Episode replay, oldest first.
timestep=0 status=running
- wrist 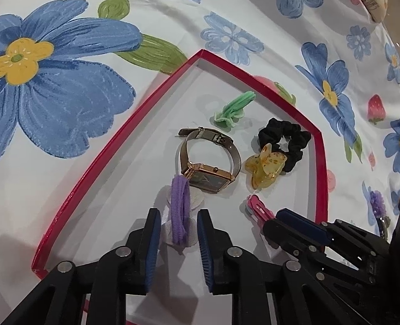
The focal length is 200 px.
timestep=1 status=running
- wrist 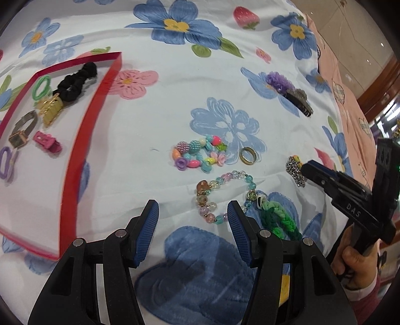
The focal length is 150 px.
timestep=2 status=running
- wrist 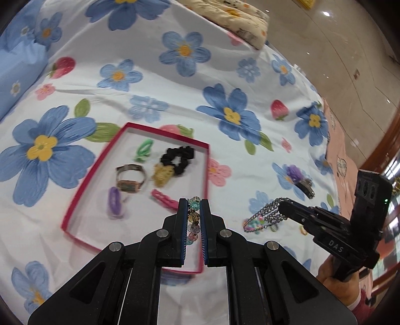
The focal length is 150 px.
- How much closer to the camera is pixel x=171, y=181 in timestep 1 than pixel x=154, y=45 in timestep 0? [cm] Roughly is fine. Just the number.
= 6
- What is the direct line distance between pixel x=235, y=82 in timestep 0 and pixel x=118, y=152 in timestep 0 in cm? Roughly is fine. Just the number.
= 19
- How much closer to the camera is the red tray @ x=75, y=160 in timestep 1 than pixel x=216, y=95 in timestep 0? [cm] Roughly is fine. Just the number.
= 12
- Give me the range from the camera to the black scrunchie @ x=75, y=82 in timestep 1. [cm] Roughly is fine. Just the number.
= 15
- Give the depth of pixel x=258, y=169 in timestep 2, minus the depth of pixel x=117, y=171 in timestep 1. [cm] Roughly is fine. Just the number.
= 28
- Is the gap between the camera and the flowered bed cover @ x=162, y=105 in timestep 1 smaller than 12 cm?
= Nope
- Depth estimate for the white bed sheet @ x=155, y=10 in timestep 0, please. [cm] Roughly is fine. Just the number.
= 23
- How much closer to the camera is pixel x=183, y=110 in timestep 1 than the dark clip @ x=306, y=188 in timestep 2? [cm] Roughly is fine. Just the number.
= 25
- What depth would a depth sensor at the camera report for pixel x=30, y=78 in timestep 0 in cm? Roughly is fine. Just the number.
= 12
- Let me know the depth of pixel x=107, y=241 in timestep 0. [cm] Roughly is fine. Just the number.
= 11
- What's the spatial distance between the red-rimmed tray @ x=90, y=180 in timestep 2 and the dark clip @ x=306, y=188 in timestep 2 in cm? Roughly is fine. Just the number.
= 63
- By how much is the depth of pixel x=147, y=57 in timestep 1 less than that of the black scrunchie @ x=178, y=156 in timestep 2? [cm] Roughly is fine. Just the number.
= 11
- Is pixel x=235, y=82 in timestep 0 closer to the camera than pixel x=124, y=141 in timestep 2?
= Yep
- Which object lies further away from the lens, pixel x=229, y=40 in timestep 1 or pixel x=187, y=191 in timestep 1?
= pixel x=229, y=40 in timestep 1
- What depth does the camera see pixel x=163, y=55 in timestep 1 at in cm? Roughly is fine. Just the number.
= 23
